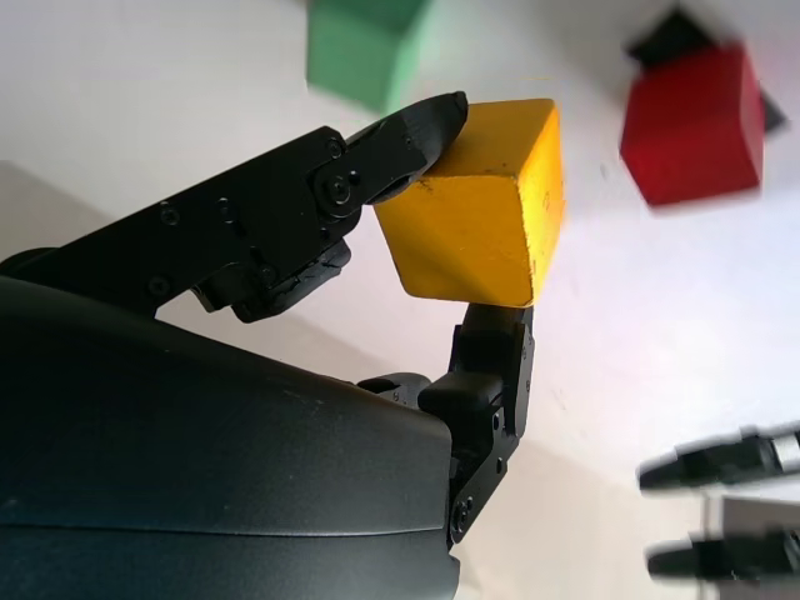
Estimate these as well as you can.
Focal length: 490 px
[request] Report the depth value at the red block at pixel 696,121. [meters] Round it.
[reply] roughly 0.20 meters
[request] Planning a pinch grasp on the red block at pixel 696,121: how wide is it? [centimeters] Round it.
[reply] roughly 6 centimeters
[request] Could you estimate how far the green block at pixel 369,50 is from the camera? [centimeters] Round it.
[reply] roughly 22 centimeters
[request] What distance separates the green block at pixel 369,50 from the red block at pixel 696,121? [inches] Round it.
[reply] roughly 6 inches
